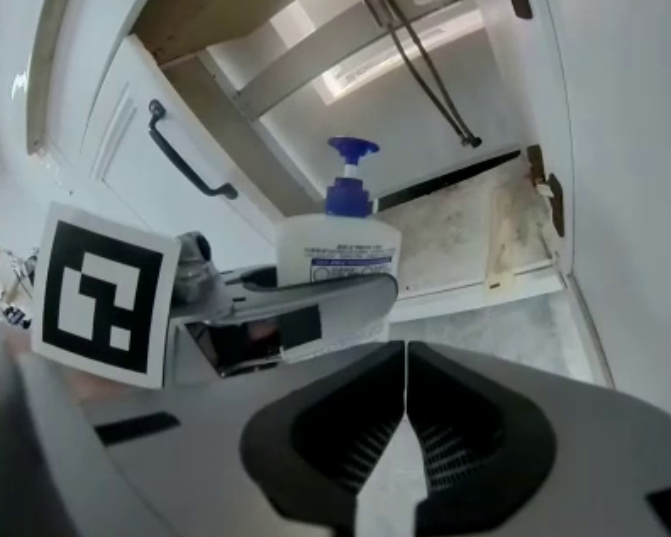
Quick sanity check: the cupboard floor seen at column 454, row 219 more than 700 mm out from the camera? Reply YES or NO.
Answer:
NO
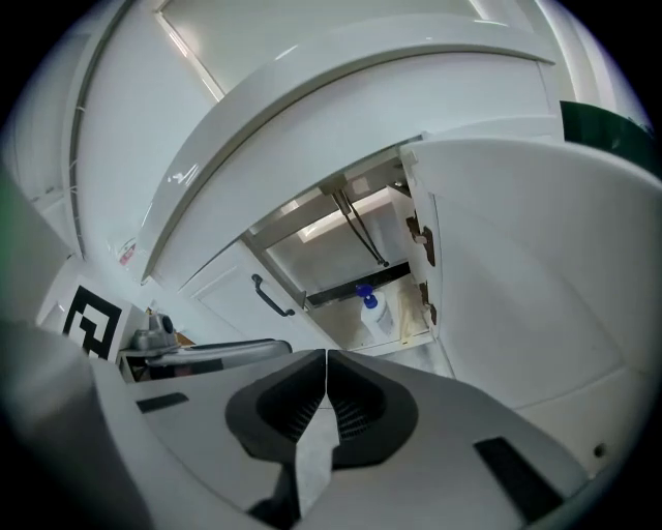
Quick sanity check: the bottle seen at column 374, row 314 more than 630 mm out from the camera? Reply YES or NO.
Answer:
NO
